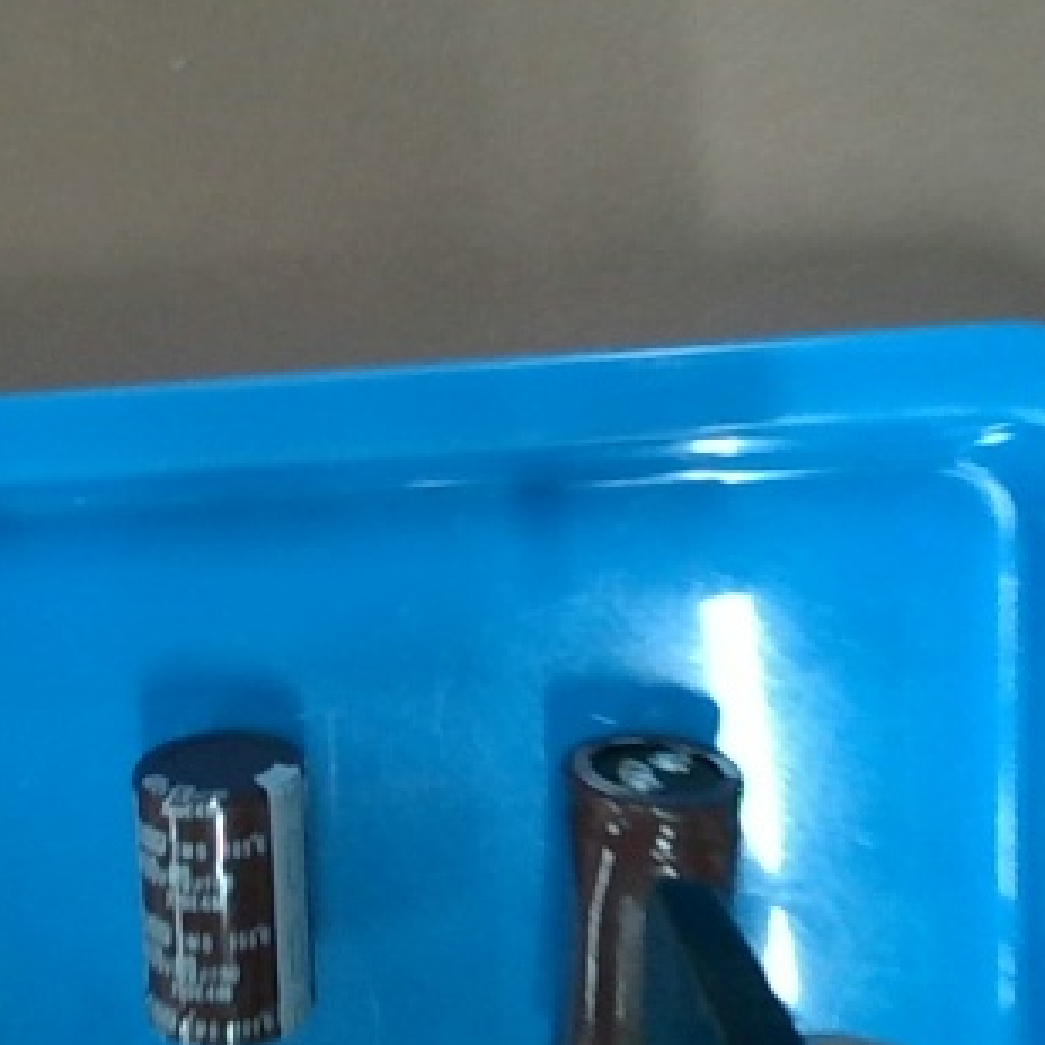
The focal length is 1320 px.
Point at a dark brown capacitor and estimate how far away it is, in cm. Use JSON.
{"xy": [221, 853], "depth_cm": 21.5}
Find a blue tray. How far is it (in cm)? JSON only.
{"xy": [951, 566], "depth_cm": 21.6}
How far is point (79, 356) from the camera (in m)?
0.23
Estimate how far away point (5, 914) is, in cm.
25.3
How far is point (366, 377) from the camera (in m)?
0.20
